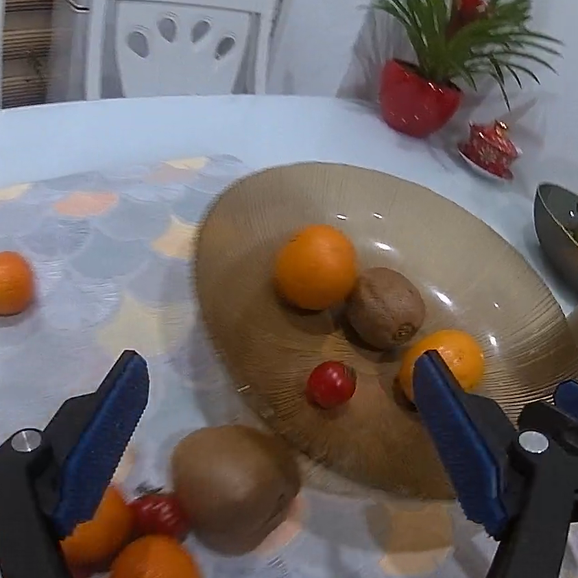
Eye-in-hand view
If you covered the left half of this photo with your hand, would most of the red potted plant still be visible?
yes
If a divider is placed between the red potted plant and the loose kiwi, on which side of it in the image does the loose kiwi end up, right or left?
left
If the image is cropped to the columns between its right edge and the small tomato seen at (331, 384)'s center, is the loose kiwi's center inside the crop?
no
If the photo were flipped upside down, which of the loose kiwi or the red potted plant would end up nearer the bottom edge?
the red potted plant
